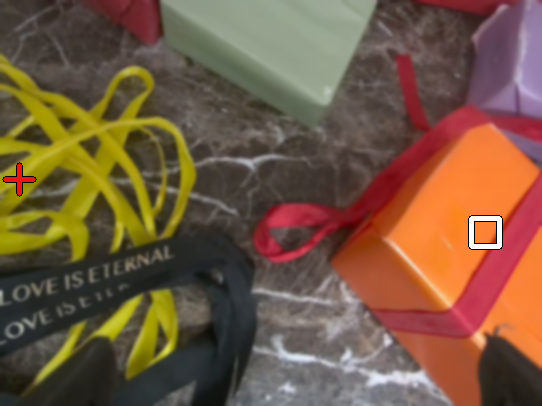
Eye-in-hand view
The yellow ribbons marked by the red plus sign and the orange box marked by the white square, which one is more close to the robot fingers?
the orange box
